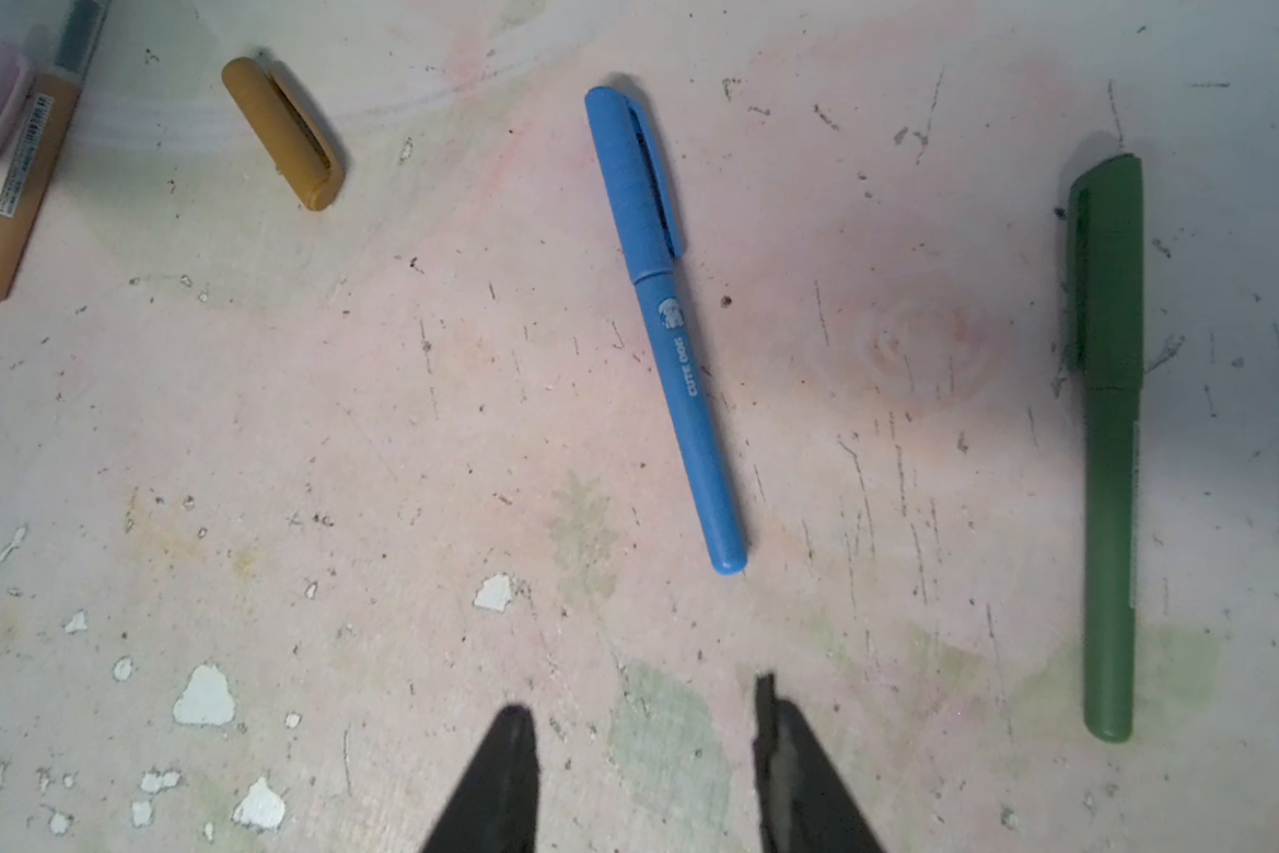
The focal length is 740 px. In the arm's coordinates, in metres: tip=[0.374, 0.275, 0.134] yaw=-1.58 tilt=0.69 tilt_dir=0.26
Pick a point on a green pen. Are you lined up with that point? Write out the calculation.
Green pen: pixel (1109, 451)
Going straight down, the gripper lands at: (718, 598)
Error right in the picture ≈ 0.101 m
Error up in the picture ≈ 0.038 m
Picture right, in the arm's axes = (cos(yaw), sin(yaw)) = (cos(-1.58), sin(-1.58)) = (-0.009, -1.000)
Picture up, in the arm's axes = (-sin(yaw), cos(yaw)) = (1.000, -0.009)
Move = error right × picture right + error up × picture up = 0.101 × (-0.009, -1.000) + 0.038 × (1.000, -0.009) = (0.037, -0.101) m
Goal = tip + move = (0.374, 0.275) + (0.037, -0.101) = (0.411, 0.174) m
Distance to move = √(0.037² + (-0.101)²) = 0.108 m
Lined up (within 0.02 m)? 0.108 ≥ 0.02, so no
